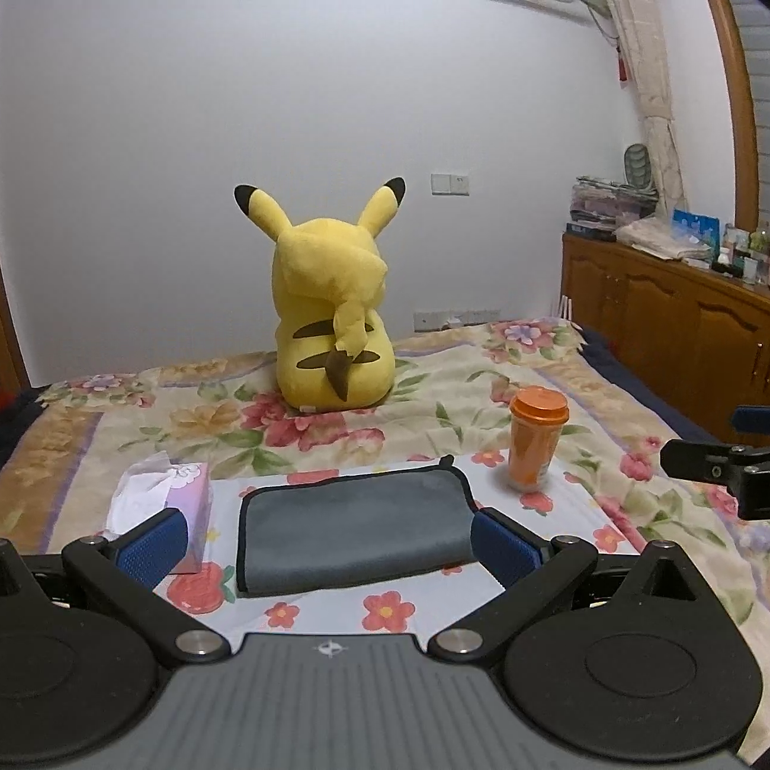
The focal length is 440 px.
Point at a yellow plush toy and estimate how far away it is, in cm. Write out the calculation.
Position in the image: (336, 354)
Edges: (321, 219), (330, 410)
Span in pixels = √((330 − 321)² + (410 − 219)²) = 191 px
Real span ≈ 36.1 cm
Distance from the camera = focal length × real span / span in pixels = 440 × 36.1 / 191 = 83.2 cm
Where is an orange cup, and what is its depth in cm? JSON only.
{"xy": [540, 410], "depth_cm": 51.1}
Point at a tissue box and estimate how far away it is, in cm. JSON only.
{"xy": [155, 485], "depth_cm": 51.4}
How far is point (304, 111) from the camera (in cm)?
142.6
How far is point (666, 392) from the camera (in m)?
1.299
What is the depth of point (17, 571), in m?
0.070
